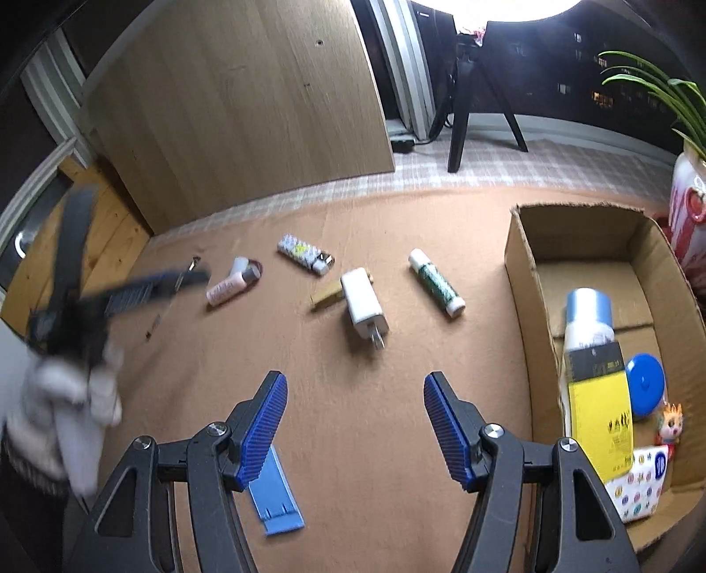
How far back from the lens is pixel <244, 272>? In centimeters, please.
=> Somewhere near 29 centimeters.
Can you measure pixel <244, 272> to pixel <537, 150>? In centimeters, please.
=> approx 46 centimeters
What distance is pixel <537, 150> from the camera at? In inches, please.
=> 12 inches or so.
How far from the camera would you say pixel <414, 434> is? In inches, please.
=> Approximately 7 inches.
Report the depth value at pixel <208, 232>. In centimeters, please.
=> Maybe 40 centimeters.
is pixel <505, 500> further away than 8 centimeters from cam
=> no
